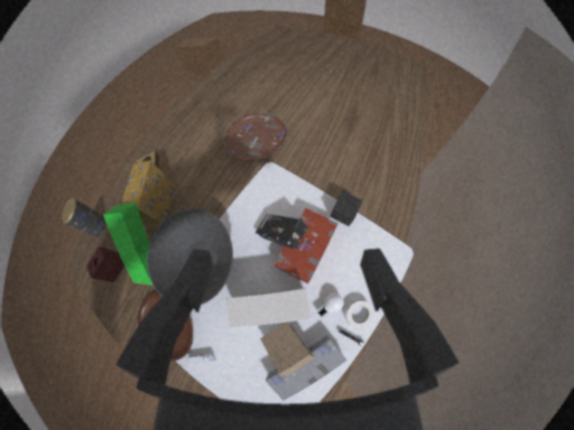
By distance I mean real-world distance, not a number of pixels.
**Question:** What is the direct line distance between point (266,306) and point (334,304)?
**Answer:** 11.3 cm

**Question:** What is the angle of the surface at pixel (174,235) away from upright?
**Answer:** 39 degrees

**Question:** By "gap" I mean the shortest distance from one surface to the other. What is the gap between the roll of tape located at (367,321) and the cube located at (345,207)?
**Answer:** 14.0 cm

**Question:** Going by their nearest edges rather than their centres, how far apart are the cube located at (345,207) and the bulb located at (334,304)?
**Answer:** 12.8 cm

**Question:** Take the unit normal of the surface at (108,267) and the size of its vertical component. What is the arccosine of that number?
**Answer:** 90 degrees

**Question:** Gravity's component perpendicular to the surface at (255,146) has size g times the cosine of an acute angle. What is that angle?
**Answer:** 0 degrees

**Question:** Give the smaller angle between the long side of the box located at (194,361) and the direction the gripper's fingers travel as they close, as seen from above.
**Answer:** 18 degrees

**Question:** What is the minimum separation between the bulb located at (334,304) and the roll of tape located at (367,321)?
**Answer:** 1.2 cm

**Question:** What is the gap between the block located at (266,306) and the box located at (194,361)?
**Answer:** 8.8 cm

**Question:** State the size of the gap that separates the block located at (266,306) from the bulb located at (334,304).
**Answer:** 1.5 cm

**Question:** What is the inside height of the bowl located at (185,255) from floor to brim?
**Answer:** 5.8 cm

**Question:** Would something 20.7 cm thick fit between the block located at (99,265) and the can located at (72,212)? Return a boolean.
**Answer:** False

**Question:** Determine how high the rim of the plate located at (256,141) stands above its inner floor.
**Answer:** 1.3 cm

